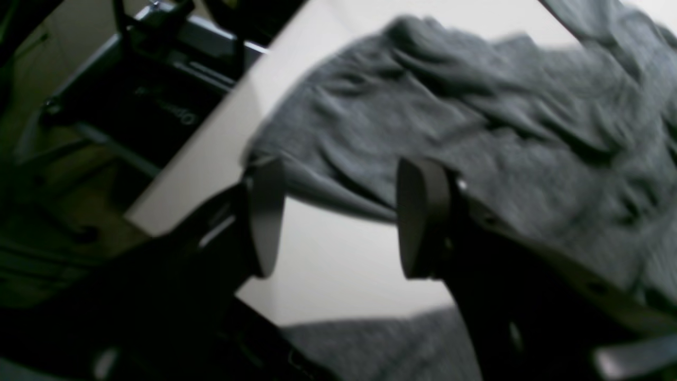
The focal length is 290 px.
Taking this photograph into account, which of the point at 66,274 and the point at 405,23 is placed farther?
the point at 66,274

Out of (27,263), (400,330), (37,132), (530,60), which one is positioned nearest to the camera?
(400,330)

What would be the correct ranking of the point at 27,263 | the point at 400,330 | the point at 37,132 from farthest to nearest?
the point at 37,132
the point at 27,263
the point at 400,330

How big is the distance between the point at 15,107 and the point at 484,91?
1872 millimetres

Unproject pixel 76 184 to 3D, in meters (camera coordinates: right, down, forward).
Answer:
(-1.080, -0.035, 1.145)

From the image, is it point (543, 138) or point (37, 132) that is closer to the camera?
point (543, 138)

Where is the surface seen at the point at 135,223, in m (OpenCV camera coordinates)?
(-0.199, 0.029, 0.273)

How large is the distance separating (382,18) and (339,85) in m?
0.148

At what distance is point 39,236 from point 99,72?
64.1 centimetres

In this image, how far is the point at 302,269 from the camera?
246 millimetres

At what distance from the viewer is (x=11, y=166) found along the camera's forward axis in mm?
1039

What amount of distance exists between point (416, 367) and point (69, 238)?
1.303 m

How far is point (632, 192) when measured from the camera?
25.0cm

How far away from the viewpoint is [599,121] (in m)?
0.277

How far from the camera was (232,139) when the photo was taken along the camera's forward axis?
302mm

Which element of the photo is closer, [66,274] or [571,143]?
[571,143]

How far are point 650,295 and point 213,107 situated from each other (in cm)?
94.5

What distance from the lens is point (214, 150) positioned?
0.977 ft

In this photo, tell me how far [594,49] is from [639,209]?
187 millimetres

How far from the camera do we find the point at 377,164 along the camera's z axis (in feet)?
0.860

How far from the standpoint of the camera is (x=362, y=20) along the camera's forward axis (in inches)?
14.09

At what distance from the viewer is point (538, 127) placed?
0.915 ft

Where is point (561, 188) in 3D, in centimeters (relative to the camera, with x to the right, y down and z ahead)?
(19.5, -0.5, 25.6)
